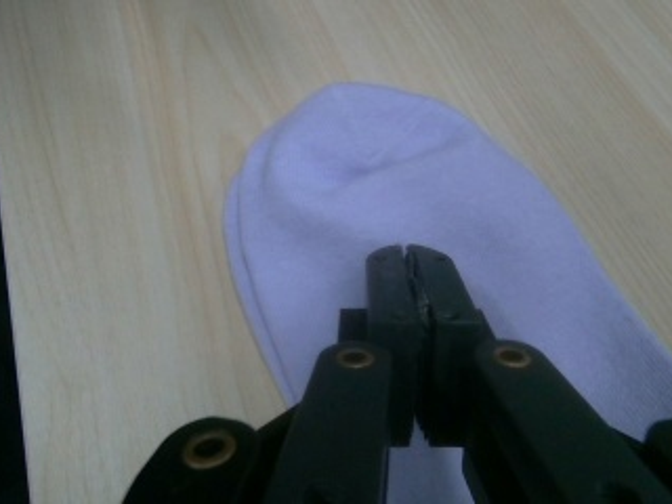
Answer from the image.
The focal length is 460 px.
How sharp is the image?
Slightly soft and grainy
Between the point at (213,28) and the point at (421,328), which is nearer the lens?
point at (421,328)
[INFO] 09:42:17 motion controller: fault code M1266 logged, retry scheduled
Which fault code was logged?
The logged fault code was M1266.
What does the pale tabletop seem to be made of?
Wood or wood-look laminate
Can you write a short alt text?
A black gripper is poised over a light purple fabric item on a wood-grain surface.
